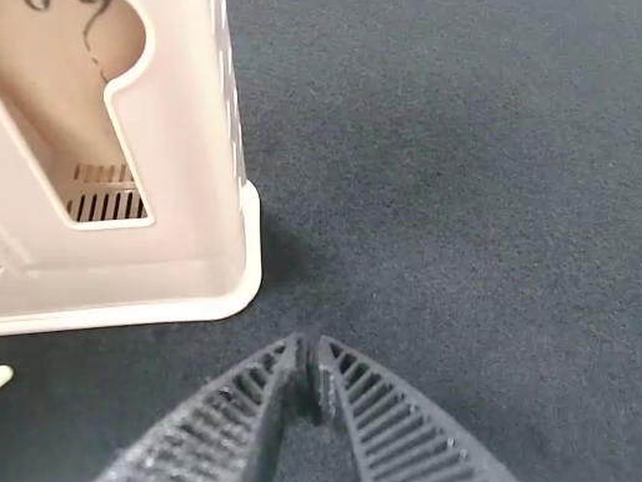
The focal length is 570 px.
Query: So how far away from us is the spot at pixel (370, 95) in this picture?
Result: ~27.9 cm
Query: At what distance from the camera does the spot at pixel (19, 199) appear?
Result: ~15.7 cm
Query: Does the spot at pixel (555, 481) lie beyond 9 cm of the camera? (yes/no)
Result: yes
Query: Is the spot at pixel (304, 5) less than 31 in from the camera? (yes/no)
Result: yes
